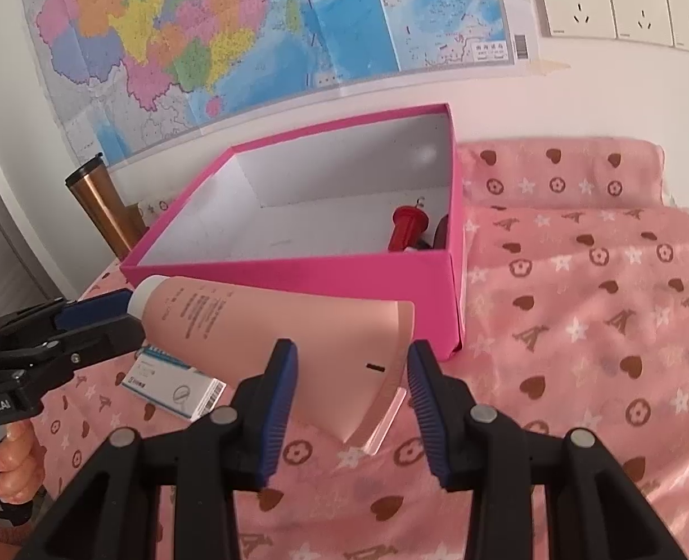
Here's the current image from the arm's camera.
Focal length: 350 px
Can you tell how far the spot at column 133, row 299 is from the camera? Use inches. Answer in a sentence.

Seen from the camera, the spot at column 133, row 299 lies at a depth of 7.2 in.

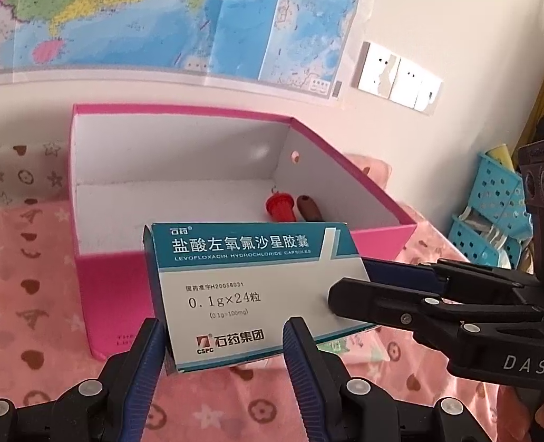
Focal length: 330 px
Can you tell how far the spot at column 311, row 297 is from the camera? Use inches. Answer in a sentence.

Seen from the camera, the spot at column 311, row 297 lies at a depth of 5.8 in.

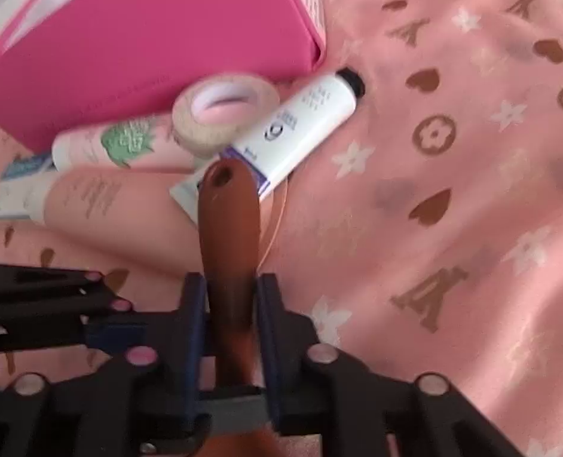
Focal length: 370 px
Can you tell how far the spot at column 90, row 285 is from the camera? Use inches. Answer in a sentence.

Seen from the camera, the spot at column 90, row 285 lies at a depth of 5.4 in.

